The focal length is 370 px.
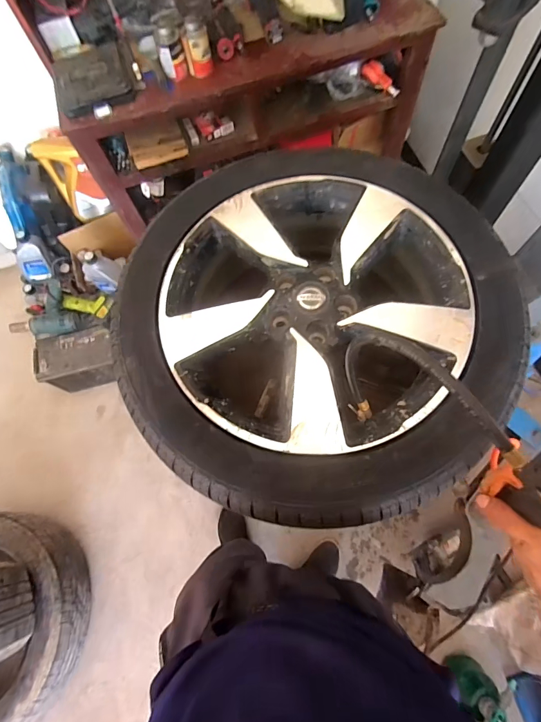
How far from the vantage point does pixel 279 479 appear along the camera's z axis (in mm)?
490

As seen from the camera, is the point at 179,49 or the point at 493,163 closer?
the point at 493,163

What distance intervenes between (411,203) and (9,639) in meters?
1.301

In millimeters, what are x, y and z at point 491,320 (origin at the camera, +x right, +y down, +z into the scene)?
(329, -60, 547)

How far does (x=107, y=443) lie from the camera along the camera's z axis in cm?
141.0

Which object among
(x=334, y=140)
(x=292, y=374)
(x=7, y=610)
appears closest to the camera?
(x=292, y=374)

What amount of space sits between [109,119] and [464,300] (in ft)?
3.160

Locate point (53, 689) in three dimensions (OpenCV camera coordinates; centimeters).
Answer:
(-62.7, 94.7, 106.2)

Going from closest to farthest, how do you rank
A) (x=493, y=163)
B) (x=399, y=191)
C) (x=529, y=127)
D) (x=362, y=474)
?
(x=362, y=474) → (x=399, y=191) → (x=529, y=127) → (x=493, y=163)

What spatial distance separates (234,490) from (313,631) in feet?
0.595

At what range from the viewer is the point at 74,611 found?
1123 millimetres

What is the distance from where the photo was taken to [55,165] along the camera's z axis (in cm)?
132.0

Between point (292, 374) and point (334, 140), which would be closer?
point (292, 374)

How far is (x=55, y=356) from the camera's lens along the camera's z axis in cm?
137.1

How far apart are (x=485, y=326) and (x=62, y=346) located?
1377 millimetres

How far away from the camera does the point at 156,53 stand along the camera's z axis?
3.170 feet

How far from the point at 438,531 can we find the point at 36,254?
1746mm

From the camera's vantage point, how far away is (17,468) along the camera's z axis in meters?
1.368

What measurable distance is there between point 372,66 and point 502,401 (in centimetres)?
114.9

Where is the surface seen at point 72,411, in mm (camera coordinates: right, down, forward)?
(-783, 200, 1455)

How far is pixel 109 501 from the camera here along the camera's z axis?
4.446ft

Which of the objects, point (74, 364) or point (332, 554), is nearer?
point (332, 554)

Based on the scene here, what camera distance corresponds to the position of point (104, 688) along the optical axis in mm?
1180
